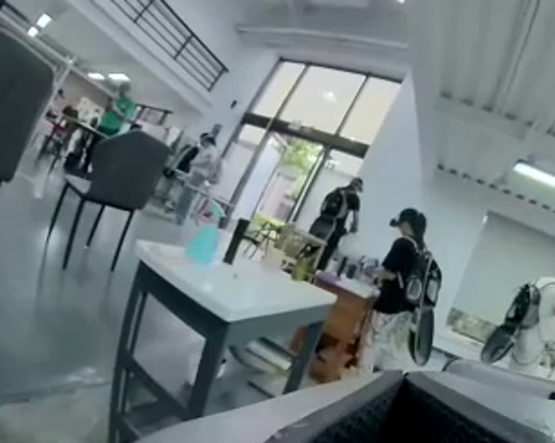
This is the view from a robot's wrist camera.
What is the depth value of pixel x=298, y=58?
roughly 254.7 inches
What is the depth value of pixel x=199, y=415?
roughly 25.6 inches
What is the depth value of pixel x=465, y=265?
roughly 135.9 inches
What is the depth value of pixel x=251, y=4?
roughly 241.8 inches
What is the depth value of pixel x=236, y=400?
roughly 46.9 inches
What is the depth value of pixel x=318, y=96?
roughly 233.0 inches
